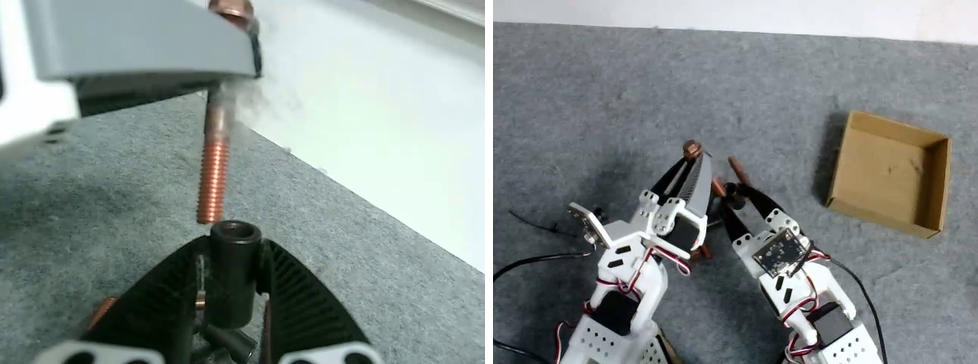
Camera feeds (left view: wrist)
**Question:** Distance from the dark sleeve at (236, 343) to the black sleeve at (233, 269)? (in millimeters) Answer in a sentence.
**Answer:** Between the black sleeve at (233, 269) and the dark sleeve at (236, 343), the distance is 124 millimeters.

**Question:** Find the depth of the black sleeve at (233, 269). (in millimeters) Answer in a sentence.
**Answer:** Measured from the camera, the black sleeve at (233, 269) is 119 millimeters away.

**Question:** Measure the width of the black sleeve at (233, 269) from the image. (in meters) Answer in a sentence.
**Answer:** Edge to edge, the black sleeve at (233, 269) spans 0.018 meters.

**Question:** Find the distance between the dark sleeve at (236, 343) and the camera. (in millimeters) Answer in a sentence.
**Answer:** The camera is separated from the dark sleeve at (236, 343) by 220 millimeters.

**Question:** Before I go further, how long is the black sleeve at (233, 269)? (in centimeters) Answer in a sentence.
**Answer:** From one end to the other, the black sleeve at (233, 269) is roughly 4.0 centimeters.

